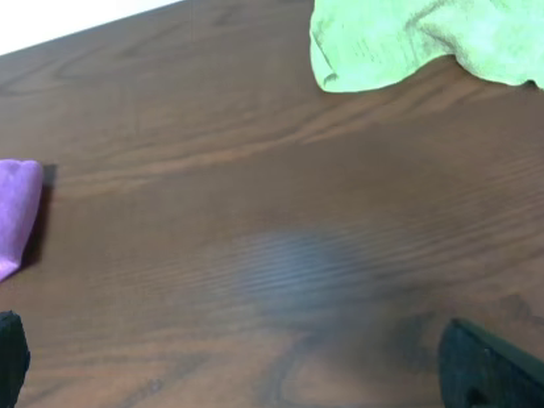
1. Out of the spot at pixel (120, 29) and the spot at pixel (398, 369), which one is the farther away? Format: JSON
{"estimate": "spot at pixel (120, 29)"}
2. Which object lies further away from the lens, the spot at pixel (52, 125) or the spot at pixel (75, 190)? Format: JSON
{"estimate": "spot at pixel (52, 125)"}
3. At what distance from the camera does the spot at pixel (166, 165) appear in cm? Format: JSON
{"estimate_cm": 42.1}
